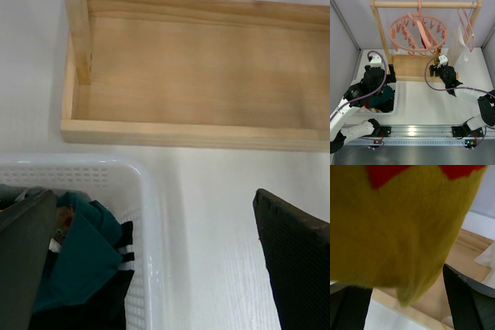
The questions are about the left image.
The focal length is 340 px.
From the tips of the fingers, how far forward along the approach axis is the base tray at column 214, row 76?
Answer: 0.365 m.
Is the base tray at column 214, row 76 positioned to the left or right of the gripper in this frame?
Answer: Right.
